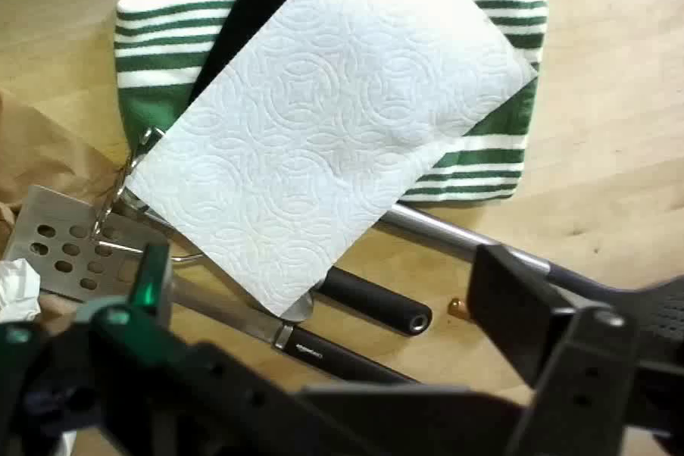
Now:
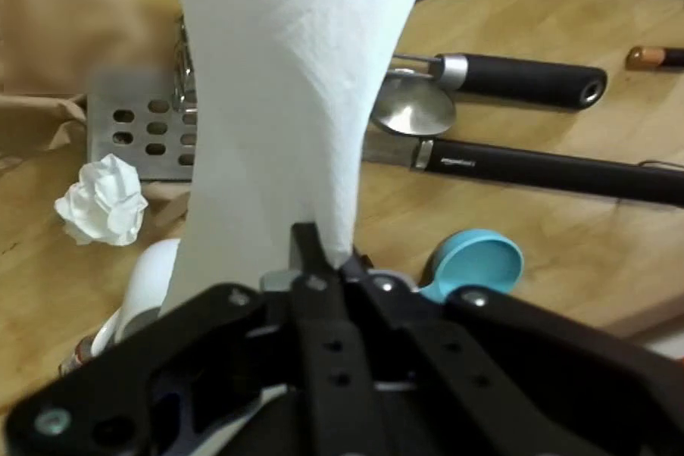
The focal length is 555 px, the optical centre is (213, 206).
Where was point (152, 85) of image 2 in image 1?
[78, 213]
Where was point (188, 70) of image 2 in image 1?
[110, 211]
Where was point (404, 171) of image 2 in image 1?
[265, 347]
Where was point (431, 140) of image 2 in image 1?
[291, 326]
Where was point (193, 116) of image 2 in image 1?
[104, 249]
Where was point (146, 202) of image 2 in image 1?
[39, 309]
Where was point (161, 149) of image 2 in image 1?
[68, 268]
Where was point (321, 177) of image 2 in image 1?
hidden
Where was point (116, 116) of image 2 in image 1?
[40, 229]
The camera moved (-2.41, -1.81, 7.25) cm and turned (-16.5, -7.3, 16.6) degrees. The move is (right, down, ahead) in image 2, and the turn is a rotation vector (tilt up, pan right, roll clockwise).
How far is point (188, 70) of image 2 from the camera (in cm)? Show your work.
Same point in image 1: (110, 211)
Lens distortion: small
Corrected for the turn = (110, 211) rotated by (16.5, 7.3, -16.6) degrees = (162, 70)
Disparity in x = 162 - 188 = -26 px
Pixels from centre = 162 - 213 = -51 px
Depth = (focal length * move right - pixels from centre * move ahead) / disparity = (555 * (-2.41) - (-51) * 7.25) / (-26) = (-1337.55 - (-369.75)) / (-26) = -967.8 / (-26) = 37.2 cm
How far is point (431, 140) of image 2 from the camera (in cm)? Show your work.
Same point in image 1: (291, 326)
Lens distortion: small
Corrected for the turn = (291, 326) rotated by (16.5, 7.3, -16.6) degrees = (371, 129)
Disparity in x = 371 - 431 = -60 px
Pixels from centre = 371 - 213 = 158 px
Depth = (focal length * move right - pixels from centre * move ahead) / disparity = (555 * (-2.41) - 158 * 7.25) / (-60) = (-1337.55 - 1145.5) / (-60) = -2483.05 / (-60) = 41.4 cm
